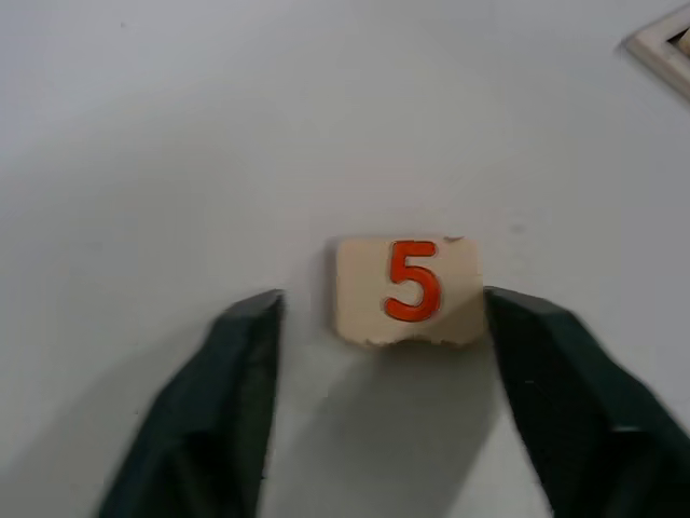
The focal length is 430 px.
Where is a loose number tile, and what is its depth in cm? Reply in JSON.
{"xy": [409, 289], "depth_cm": 10.3}
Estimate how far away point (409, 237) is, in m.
0.112
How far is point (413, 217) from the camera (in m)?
0.114
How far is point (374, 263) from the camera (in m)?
0.106
